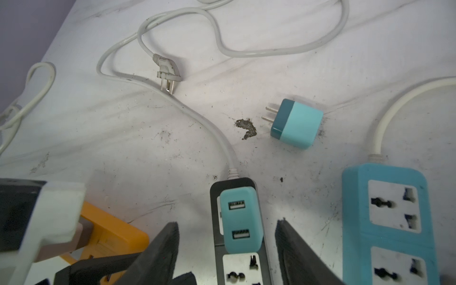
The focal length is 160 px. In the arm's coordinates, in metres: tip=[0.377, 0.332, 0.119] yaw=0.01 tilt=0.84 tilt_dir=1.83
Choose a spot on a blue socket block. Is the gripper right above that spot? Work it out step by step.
Blue socket block: at (239, 207)
Spot straight below the gripper: (231, 223)
Gap right in the image ~ 0.006 m
Gap up in the image ~ 0.010 m
Image right, in the arm's axes = (cos(yaw), sin(yaw)) = (cos(0.01), sin(0.01)) = (1.000, 0.010)
Image up, in the arm's axes = (-sin(yaw), cos(yaw)) = (-0.010, 1.000)
Move = gap right * image right + gap up * image up = 0.006 * (1.000, 0.010) + 0.010 * (-0.010, 1.000) = (0.006, 0.010) m
Target = tip + move = (0.377, 0.332) + (0.006, 0.010) = (0.383, 0.342) m
Distance to move = sqrt(0.006**2 + 0.010**2) = 0.012 m
Lined up (within 0.02 m)? 0.012 < 0.02, so yes
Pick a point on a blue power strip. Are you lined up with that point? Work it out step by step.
Blue power strip: at (388, 234)
Spot straight below the gripper: (231, 223)
Gap right in the image ~ 0.119 m
Gap up in the image ~ -0.010 m
Image right, in the arm's axes = (cos(yaw), sin(yaw)) = (cos(0.01), sin(0.01)) = (1.000, 0.010)
Image up, in the arm's axes = (-sin(yaw), cos(yaw)) = (-0.010, 1.000)
Move = gap right * image right + gap up * image up = 0.119 * (1.000, 0.010) + (-0.010) * (-0.010, 1.000) = (0.119, -0.009) m
Target = tip + move = (0.377, 0.332) + (0.119, -0.009) = (0.496, 0.323) m
Distance to move = sqrt(0.119**2 + (-0.009)**2) = 0.119 m
Lined up (within 0.02 m)? 0.119 >= 0.02, so no
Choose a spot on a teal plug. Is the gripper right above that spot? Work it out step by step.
Teal plug: at (296, 122)
Spot straight below the gripper: (231, 223)
Gap right in the image ~ 0.064 m
Gap up in the image ~ 0.088 m
Image right, in the arm's axes = (cos(yaw), sin(yaw)) = (cos(0.01), sin(0.01)) = (1.000, 0.010)
Image up, in the arm's axes = (-sin(yaw), cos(yaw)) = (-0.010, 1.000)
Move = gap right * image right + gap up * image up = 0.064 * (1.000, 0.010) + 0.088 * (-0.010, 1.000) = (0.063, 0.089) m
Target = tip + move = (0.377, 0.332) + (0.063, 0.089) = (0.440, 0.421) m
Distance to move = sqrt(0.063**2 + 0.089**2) = 0.109 m
Lined up (within 0.02 m)? 0.109 >= 0.02, so no
